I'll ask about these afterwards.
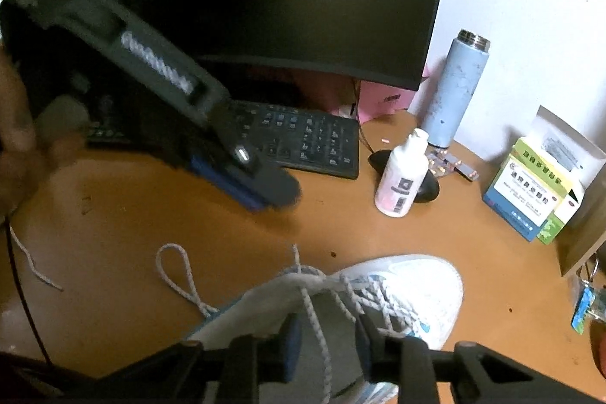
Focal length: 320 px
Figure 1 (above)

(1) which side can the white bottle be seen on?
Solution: right
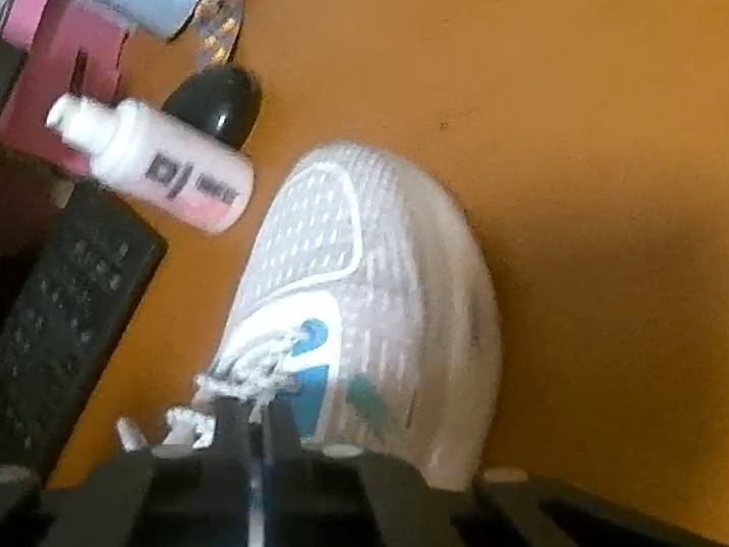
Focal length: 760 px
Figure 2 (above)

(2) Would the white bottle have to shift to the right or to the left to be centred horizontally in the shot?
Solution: right
